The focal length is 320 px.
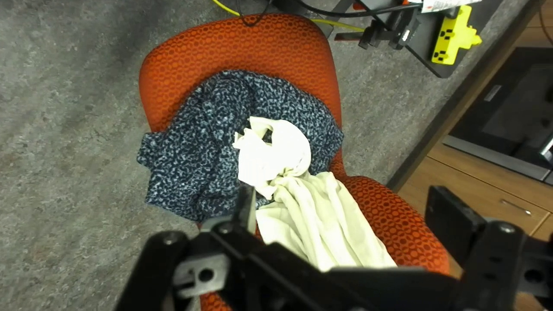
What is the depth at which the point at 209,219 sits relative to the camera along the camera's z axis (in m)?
0.695

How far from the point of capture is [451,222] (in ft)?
0.445

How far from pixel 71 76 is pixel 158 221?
676 millimetres

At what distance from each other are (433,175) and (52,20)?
1.606 m

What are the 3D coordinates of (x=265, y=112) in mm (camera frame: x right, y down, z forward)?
(-29, -103, 737)

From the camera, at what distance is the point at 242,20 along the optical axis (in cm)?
75.0

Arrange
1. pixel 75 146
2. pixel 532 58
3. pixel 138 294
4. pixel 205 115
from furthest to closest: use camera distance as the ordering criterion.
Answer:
pixel 532 58, pixel 75 146, pixel 205 115, pixel 138 294

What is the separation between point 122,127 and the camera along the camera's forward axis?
3.984 ft

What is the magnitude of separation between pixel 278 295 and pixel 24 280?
1692mm

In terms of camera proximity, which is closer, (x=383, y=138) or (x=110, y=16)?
(x=110, y=16)

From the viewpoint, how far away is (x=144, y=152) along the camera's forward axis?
0.741 meters

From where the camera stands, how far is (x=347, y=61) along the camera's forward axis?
1388 millimetres

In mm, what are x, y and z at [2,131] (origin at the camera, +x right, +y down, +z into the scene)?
(-949, -84, 1092)

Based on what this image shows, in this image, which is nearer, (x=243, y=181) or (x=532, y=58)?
(x=243, y=181)

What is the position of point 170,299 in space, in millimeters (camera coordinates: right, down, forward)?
(-30, 39, 87)

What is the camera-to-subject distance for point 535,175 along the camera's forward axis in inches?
44.16

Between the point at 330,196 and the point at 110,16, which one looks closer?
the point at 330,196

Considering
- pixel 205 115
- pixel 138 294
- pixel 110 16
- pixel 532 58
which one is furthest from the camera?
pixel 532 58

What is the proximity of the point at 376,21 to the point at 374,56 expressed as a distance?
86.4 centimetres

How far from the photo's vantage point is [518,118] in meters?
1.264

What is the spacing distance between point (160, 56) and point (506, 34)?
5.385 ft

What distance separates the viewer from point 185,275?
11.0cm

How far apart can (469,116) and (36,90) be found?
173.3 cm
